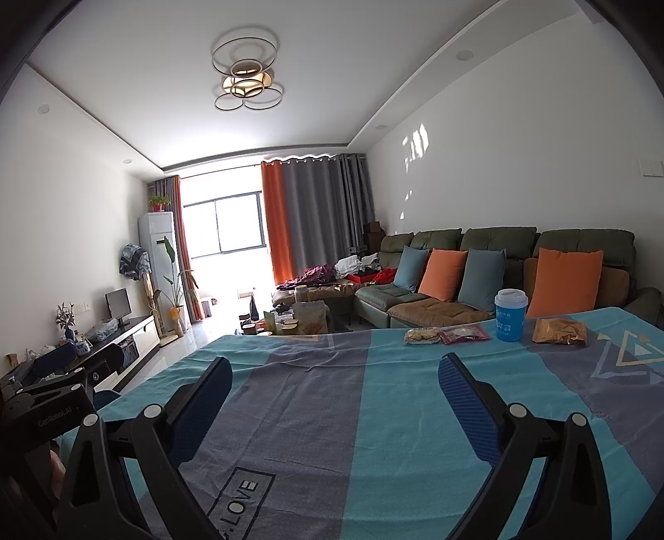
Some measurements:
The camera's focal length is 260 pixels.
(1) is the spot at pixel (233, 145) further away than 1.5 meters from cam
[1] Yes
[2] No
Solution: [1]
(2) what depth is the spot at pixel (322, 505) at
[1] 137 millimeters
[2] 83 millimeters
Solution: [1]
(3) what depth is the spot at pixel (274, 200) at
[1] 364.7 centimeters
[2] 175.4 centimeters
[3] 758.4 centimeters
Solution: [1]
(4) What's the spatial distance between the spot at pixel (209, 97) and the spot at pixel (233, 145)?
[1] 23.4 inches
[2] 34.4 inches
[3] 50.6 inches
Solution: [3]
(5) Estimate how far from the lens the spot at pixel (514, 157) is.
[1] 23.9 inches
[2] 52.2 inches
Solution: [2]
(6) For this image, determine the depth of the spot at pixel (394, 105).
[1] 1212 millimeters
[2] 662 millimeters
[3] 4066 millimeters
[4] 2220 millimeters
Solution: [4]
